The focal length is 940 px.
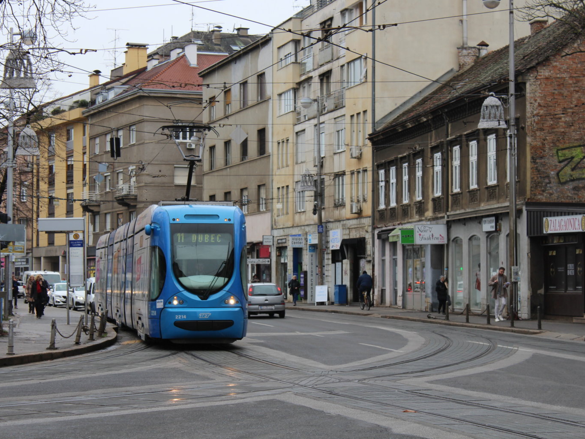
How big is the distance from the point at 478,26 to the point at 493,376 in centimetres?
3738

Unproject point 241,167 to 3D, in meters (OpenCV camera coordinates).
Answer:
(-3.58, -3.63, 65.22)

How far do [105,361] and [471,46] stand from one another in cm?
3551

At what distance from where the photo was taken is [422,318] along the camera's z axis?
35418 mm

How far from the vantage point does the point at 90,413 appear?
10.8 m

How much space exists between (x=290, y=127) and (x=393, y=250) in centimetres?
1435

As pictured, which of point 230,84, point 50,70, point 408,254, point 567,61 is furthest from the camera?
point 230,84

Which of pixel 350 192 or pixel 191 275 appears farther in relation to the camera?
pixel 350 192

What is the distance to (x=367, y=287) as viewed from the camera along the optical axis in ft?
142

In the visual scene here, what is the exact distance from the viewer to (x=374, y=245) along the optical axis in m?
48.3

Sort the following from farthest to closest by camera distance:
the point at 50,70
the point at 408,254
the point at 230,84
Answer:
the point at 230,84
the point at 408,254
the point at 50,70

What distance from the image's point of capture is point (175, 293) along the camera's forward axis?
1959cm

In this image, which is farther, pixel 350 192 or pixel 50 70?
pixel 350 192

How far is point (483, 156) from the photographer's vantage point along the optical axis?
36.8 metres

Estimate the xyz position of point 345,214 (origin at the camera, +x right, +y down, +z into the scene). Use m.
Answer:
(2.91, -0.30, 51.78)

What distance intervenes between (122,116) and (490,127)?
49015mm

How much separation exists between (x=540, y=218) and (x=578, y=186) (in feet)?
7.90

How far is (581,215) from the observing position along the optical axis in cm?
2999

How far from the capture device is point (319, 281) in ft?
161

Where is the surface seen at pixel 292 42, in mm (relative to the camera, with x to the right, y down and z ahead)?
(-1, -10906, 57783)

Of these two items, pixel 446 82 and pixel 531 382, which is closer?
pixel 531 382

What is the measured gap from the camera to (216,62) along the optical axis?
7433 cm

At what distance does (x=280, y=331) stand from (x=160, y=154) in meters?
46.3
